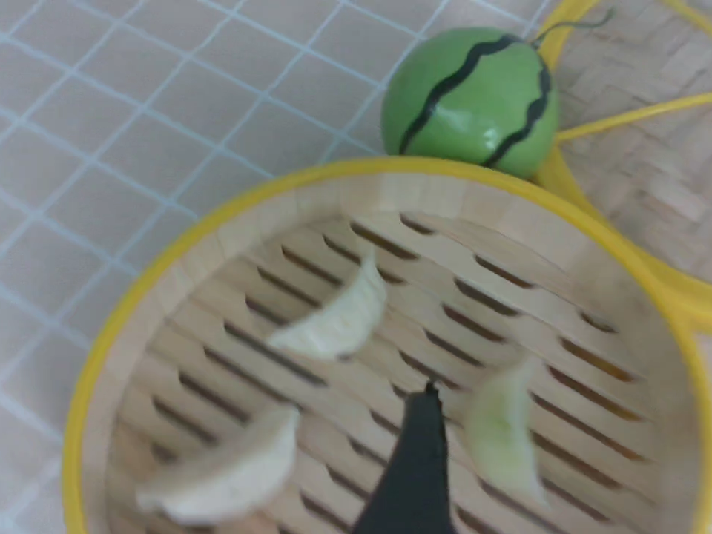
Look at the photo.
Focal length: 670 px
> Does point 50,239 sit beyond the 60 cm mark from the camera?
no
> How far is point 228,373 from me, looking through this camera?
approx. 25.6 cm
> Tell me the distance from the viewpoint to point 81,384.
approx. 22.9 cm
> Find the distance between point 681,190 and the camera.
approx. 28.9 cm
